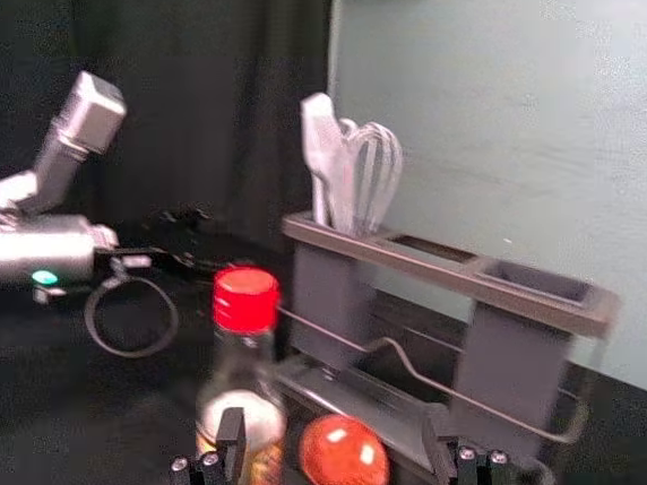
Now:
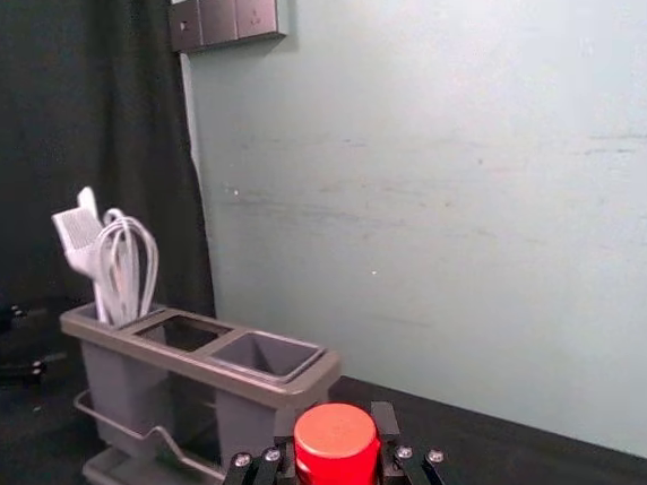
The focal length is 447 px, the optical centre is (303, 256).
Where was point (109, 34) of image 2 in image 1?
out of view
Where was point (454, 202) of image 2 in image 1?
[620, 177]
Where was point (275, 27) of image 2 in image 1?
out of view
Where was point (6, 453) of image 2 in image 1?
[185, 346]
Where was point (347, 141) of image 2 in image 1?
[507, 99]
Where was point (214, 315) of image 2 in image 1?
hidden
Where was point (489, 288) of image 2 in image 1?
[640, 274]
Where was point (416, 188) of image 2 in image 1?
[578, 157]
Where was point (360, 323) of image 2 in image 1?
hidden
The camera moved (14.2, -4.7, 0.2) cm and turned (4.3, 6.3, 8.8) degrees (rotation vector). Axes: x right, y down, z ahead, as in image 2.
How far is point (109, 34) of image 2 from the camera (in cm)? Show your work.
Same point in image 1: out of view, so can't triangulate
Estimated depth ~ 84.0 cm
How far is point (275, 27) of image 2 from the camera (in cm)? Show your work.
Same point in image 1: out of view, so can't triangulate
Estimated depth ~ 76.7 cm
